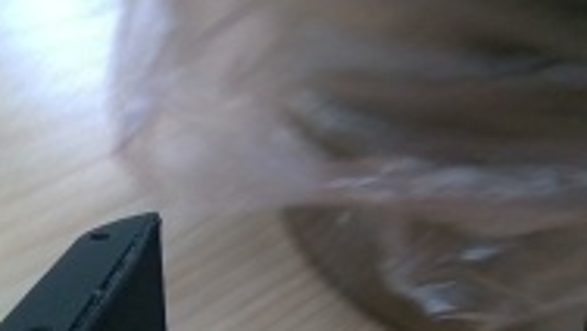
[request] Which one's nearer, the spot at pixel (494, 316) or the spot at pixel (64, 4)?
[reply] In the depth comparison of the spot at pixel (494, 316) and the spot at pixel (64, 4), the closer one is the spot at pixel (494, 316).
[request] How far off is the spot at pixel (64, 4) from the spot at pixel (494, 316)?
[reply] The real-world distance between the spot at pixel (494, 316) and the spot at pixel (64, 4) is approximately 18.6 cm.
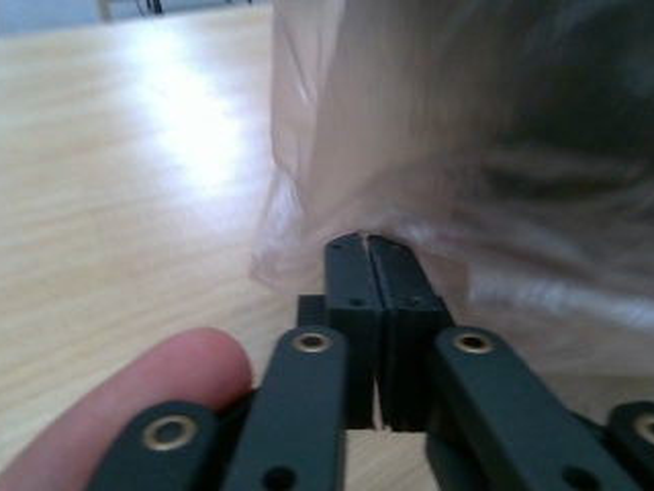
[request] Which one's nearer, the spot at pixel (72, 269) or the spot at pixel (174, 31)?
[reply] In the depth comparison of the spot at pixel (72, 269) and the spot at pixel (174, 31), the closer one is the spot at pixel (72, 269).
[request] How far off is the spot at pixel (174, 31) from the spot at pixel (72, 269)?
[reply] The real-world distance between the spot at pixel (72, 269) and the spot at pixel (174, 31) is approximately 28.4 cm.
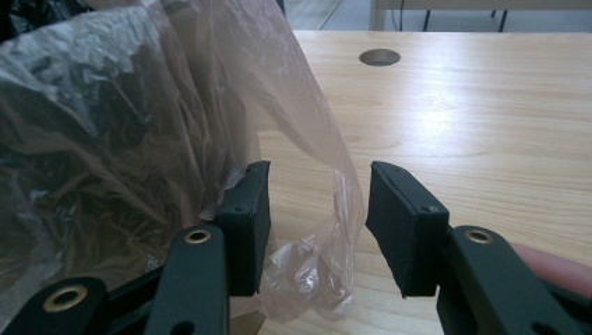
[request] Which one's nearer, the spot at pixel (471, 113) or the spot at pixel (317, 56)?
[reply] In the depth comparison of the spot at pixel (471, 113) and the spot at pixel (317, 56), the closer one is the spot at pixel (471, 113).
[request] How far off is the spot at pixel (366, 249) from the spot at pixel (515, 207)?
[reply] The real-world distance between the spot at pixel (515, 207) and the spot at pixel (366, 249) is approximately 10.6 cm.
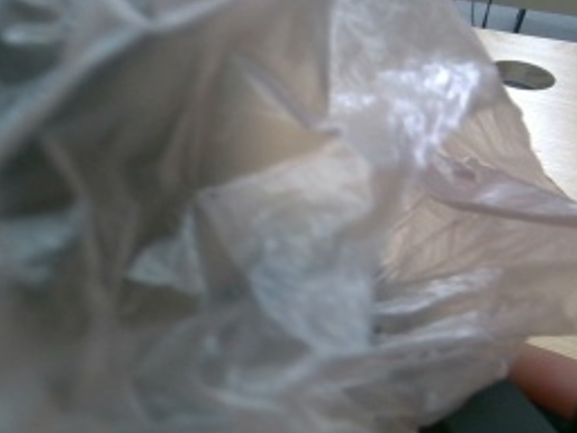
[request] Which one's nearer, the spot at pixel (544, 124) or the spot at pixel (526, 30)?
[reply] In the depth comparison of the spot at pixel (544, 124) and the spot at pixel (526, 30), the closer one is the spot at pixel (544, 124).
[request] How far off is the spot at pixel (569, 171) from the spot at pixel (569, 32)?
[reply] The real-world distance between the spot at pixel (569, 32) and the spot at pixel (569, 171) is approximately 212.2 cm.
